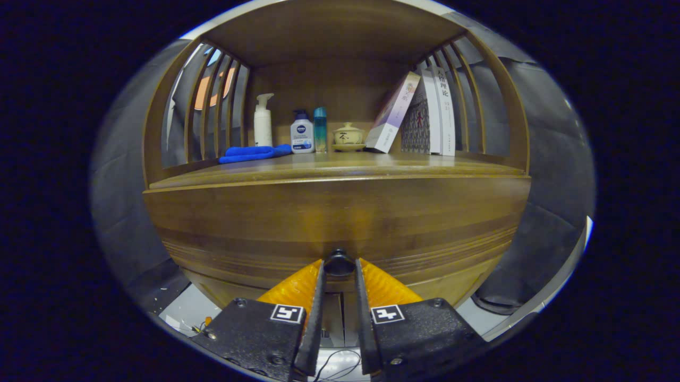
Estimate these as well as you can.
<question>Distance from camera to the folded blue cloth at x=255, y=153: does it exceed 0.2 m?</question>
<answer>yes</answer>
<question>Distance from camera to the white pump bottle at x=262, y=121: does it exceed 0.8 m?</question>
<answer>no</answer>
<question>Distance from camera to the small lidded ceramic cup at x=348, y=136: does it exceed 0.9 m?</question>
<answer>no</answer>
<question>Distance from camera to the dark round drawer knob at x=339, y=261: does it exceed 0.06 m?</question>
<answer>yes</answer>
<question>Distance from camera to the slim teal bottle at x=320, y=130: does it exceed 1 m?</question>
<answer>no</answer>
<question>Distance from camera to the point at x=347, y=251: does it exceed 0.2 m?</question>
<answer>no</answer>
